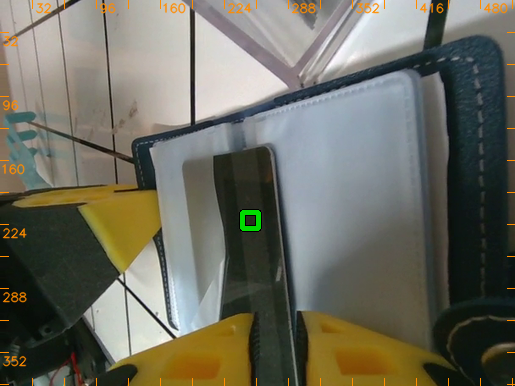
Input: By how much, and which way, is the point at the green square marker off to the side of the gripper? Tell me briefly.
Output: About 0.9 cm left.
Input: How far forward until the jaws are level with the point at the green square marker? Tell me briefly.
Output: Approximately 3.0 cm.
